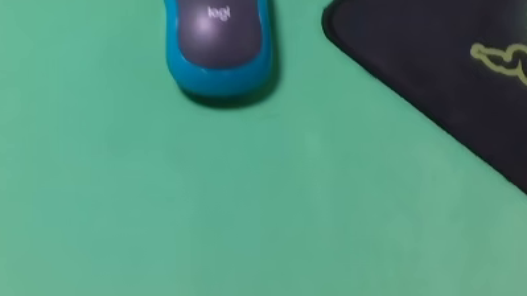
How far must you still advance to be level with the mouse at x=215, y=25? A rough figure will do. The mouse at x=215, y=25 is 0.27 metres ahead.
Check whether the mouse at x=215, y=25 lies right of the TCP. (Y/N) Y
